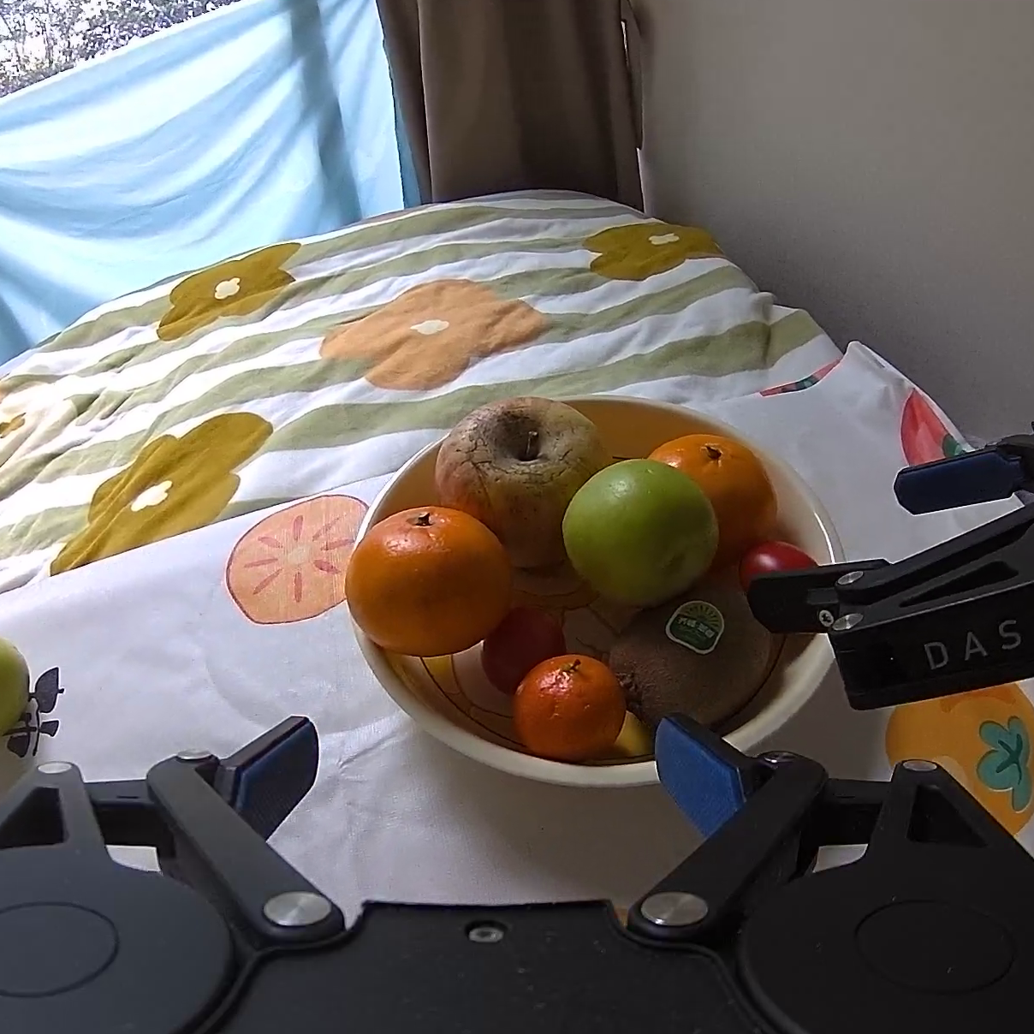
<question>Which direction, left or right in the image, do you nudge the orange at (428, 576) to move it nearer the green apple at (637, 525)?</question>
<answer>right</answer>
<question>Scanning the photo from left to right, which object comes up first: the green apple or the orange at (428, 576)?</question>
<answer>the orange</answer>
